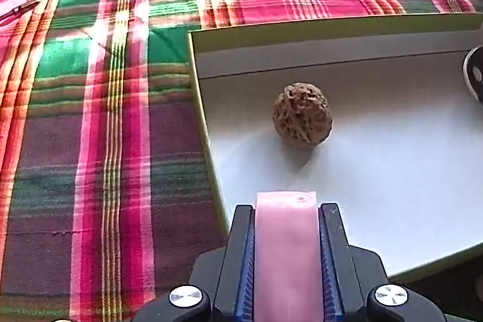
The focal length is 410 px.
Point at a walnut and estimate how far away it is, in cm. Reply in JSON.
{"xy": [301, 109], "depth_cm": 19.4}
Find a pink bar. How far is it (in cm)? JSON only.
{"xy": [289, 311], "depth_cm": 9.4}
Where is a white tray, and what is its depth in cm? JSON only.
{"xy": [434, 178], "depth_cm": 20.5}
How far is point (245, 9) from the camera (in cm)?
28.5
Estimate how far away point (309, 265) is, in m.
0.101
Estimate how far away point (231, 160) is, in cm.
19.9
